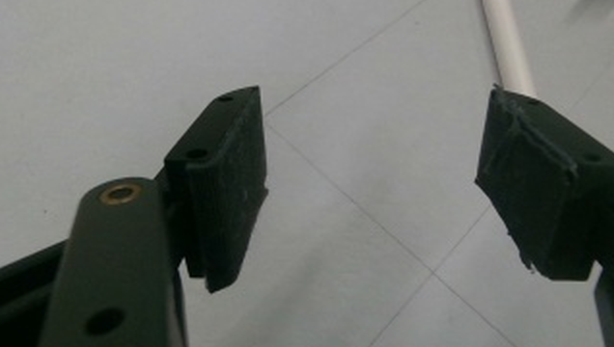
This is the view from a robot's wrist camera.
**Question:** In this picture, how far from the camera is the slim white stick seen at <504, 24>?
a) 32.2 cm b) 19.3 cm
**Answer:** b

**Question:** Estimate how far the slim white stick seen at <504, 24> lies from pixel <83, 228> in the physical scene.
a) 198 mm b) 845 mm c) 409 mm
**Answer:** a

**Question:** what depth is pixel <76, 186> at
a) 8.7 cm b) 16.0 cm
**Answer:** b

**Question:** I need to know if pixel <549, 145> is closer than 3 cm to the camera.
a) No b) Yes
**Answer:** a

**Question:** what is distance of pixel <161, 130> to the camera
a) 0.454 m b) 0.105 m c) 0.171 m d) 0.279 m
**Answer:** c

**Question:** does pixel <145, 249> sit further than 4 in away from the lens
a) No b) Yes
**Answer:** a

